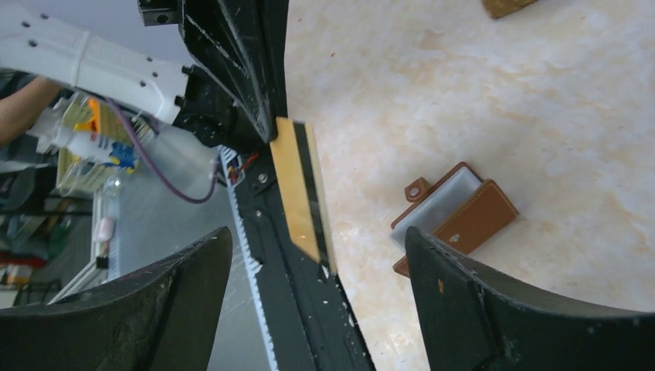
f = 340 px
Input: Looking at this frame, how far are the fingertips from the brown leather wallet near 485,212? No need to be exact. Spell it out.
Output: twenty centimetres
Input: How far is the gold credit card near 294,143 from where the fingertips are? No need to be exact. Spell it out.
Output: six centimetres
